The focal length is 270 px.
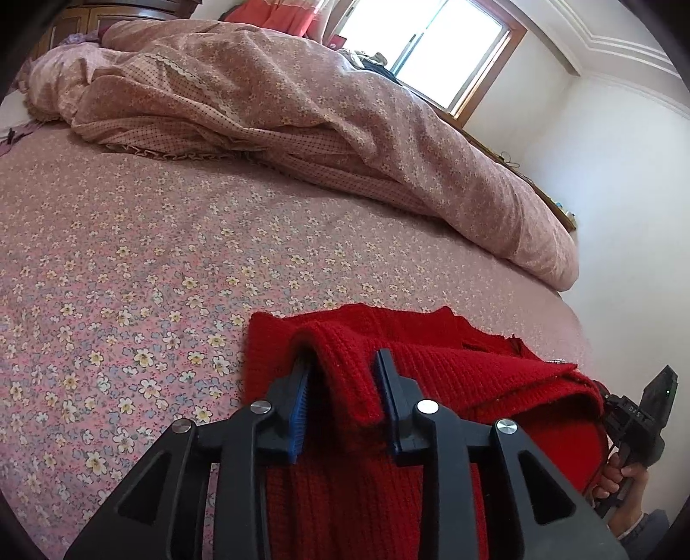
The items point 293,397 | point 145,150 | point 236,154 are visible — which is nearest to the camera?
point 293,397

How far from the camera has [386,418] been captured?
0.078 metres

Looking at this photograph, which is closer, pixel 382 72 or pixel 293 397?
pixel 293 397

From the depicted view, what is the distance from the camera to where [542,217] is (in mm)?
565

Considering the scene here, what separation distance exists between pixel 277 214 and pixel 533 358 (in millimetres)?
376

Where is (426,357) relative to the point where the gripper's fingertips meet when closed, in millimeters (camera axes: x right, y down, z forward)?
(40, -2, -9)

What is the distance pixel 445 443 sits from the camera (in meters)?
0.061

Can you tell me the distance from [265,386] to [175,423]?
2.71 inches

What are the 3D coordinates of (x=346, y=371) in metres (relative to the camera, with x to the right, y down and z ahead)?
(0.000, 0.030, 0.094)

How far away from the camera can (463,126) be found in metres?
2.075

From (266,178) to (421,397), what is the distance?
11.97 inches

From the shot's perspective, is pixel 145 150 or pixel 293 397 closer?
pixel 293 397

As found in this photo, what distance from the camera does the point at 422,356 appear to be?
12.2cm

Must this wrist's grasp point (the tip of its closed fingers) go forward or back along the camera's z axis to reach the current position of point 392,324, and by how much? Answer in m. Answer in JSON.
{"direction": "forward", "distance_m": 0.081}

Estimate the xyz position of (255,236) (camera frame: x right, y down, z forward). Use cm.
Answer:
(-8.1, -4.8, 22.7)

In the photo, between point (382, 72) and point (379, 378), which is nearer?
point (379, 378)

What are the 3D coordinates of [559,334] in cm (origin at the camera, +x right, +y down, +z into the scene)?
(47.6, 10.2, 44.2)

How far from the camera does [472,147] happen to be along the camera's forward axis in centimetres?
37.1

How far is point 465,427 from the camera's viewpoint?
0.072m

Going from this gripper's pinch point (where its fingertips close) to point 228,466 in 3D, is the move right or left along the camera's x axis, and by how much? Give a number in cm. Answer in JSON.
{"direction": "left", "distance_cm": 2.9}

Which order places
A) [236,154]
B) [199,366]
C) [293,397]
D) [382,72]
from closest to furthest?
[293,397] < [199,366] < [236,154] < [382,72]

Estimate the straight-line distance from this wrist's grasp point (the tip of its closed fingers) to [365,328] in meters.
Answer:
0.065

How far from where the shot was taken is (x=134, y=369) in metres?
0.105

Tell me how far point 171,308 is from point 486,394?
190 mm

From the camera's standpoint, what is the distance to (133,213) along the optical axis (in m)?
0.174

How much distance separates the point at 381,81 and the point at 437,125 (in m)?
0.106

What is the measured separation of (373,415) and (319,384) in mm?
32
